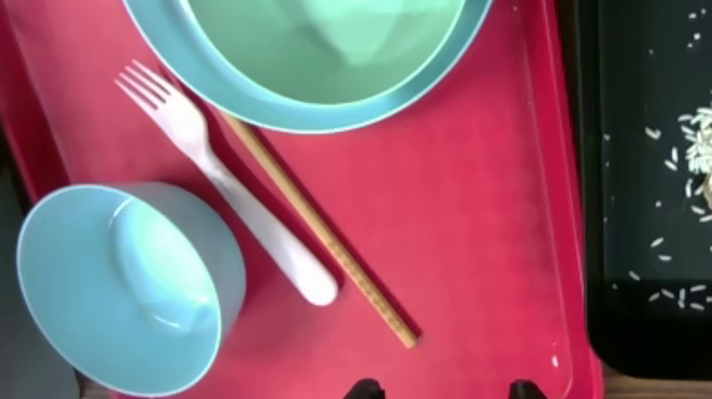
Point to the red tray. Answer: <487, 194>
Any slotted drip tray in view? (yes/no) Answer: no
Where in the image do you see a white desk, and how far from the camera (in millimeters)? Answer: not in the image
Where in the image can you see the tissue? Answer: not in view
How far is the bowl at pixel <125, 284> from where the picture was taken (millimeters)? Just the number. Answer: 349
